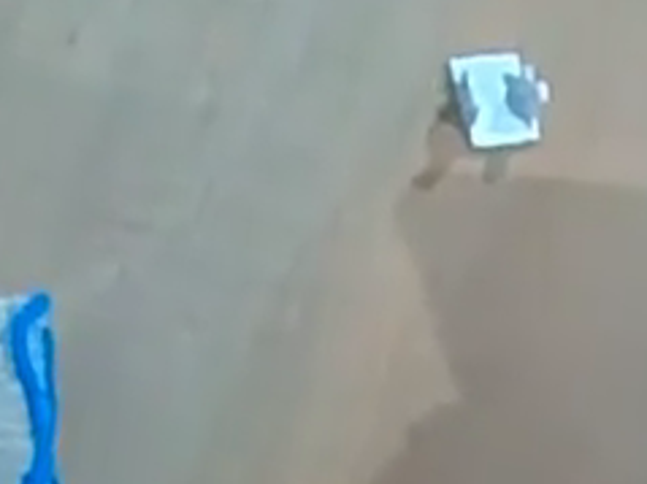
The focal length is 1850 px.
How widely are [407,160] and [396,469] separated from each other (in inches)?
3.47

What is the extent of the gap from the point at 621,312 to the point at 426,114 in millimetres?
72

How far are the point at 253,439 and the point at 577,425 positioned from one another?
73mm

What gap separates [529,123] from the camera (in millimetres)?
472

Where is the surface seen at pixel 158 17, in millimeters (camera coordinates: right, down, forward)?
(-44, -60, 498)

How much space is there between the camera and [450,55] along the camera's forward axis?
0.486 m

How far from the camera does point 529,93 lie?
0.474m

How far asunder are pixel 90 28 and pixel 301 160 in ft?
0.240

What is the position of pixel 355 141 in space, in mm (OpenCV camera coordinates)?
(8, -25, 471)

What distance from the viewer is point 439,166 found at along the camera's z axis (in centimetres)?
46.6

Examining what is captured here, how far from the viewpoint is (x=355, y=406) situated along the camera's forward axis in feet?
1.387

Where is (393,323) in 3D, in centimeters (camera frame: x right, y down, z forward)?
(1.6, 1.9, 43.7)

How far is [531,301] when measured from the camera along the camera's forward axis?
0.442 meters

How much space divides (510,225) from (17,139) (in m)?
0.126

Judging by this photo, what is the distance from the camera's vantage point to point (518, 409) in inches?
16.78

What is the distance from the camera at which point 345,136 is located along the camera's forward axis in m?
0.472

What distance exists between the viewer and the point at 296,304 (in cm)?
44.1
